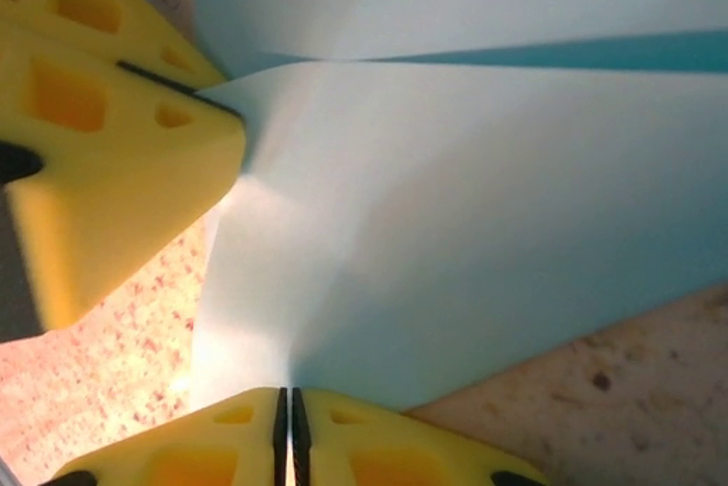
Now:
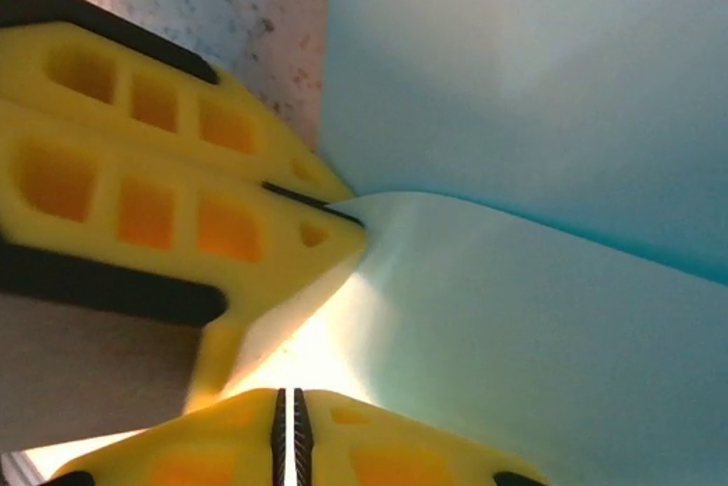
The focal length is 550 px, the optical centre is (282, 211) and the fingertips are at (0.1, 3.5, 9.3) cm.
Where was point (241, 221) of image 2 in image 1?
[90, 99]
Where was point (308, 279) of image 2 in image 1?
[157, 154]
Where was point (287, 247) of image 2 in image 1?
[136, 123]
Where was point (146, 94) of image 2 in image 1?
out of view
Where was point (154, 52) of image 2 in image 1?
out of view
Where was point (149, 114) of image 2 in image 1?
out of view
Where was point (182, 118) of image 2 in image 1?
out of view
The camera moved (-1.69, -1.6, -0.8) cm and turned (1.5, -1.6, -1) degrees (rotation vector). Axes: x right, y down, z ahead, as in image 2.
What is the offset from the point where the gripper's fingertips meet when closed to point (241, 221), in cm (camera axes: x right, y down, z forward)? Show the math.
Match in image 1: (90, 99)
Lens distortion: small
Corrected for the turn = (90, 99) rotated by (-1.5, 1.6, 1) degrees = (110, 112)
Shift in x = 110 - 241 = -131 px
Pixels from centre = 110 - 282 = -172 px
Depth = (focal length × move right - pixels from centre × move ahead) / shift = (550 × (-1.69) - (-172) × (-0.8)) / (-131) = (-929.5 - 137.6) / (-131) = -1067.1 / (-131) = 8.1 cm
Right of the camera = (x - centre x) × depth / focal length = (241 - 282) × 8.1 / 550 = -0.6 cm
Down from the camera = (y - centre y) × depth / focal length = (221 - 211) × 8.1 / 550 = 0.1 cm
Offset = (right, down, depth) - fingertips = (-0.6, 0.1, 8.1) - (0.1, 3.5, 9.3) = (-0.7, -3.4, -1.2) cm
Would the fingertips close on that exact spot? no
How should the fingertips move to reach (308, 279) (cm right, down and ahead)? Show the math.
Match in image 1: (157, 154)
Lens distortion: small
Corrected for the turn = (157, 154) rotated by (-1.5, 1.6, 1) degrees = (174, 167)
Shift in x = 174 - 308 = -134 px
Pixels from centre = 174 - 282 = -108 px
Depth = (focal length × move right - pixels from centre × move ahead) / shift = (550 × (-1.69) - (-108) × (-0.8)) / (-134) = (-929.5 - 86.4) / (-134) = -1015.9 / (-134) = 7.6 cm
Right of the camera = (x - centre x) × depth / focal length = (308 - 282) × 7.6 / 550 = 0.4 cm
Down from the camera = (y - centre y) × depth / focal length = (279 - 211) × 7.6 / 550 = 0.9 cm
Offset = (right, down, depth) - fingertips = (0.4, 0.9, 7.6) - (0.1, 3.5, 9.3) = (0.3, -2.6, -1.7) cm
Would the fingertips close on that exact spot? no
